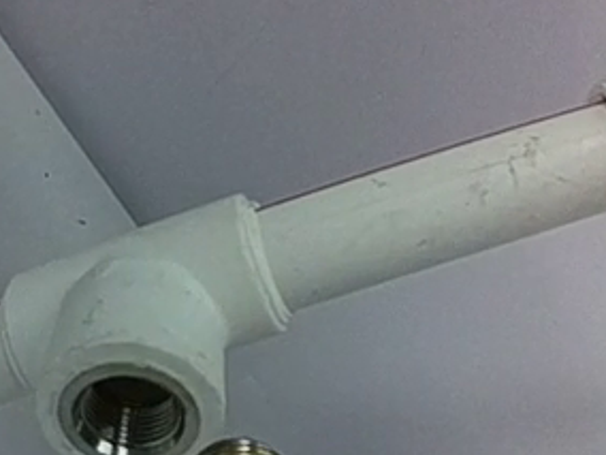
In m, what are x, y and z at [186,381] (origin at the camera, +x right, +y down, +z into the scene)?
(-0.023, 0.031, 0.145)

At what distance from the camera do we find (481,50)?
0.69m

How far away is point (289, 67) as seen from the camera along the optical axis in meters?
0.66

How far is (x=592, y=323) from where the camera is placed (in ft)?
2.26

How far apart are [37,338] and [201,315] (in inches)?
1.68

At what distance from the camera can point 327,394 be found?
70.3 centimetres

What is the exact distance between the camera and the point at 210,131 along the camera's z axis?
0.69 metres

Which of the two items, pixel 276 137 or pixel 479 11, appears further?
pixel 276 137

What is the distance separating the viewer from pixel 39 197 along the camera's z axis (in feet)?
1.68

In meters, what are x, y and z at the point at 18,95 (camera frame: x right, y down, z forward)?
(-0.217, -0.106, 0.534)

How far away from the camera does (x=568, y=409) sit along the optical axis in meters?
0.63

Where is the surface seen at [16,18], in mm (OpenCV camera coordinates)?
(-226, -174, 548)

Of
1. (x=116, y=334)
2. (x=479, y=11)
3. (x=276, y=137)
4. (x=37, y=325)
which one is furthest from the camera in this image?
(x=276, y=137)

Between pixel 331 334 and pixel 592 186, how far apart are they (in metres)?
0.59

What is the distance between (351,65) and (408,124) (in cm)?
10.3

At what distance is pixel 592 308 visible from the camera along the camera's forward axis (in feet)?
2.30

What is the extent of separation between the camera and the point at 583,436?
613mm

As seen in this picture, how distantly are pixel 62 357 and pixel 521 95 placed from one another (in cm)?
68.1

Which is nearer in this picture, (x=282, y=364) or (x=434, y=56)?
(x=434, y=56)

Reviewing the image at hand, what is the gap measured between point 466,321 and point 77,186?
15.52 inches

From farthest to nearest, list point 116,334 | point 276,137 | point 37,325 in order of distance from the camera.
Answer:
1. point 276,137
2. point 37,325
3. point 116,334

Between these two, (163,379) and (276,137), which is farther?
(276,137)

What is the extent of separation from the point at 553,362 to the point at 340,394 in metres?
0.21
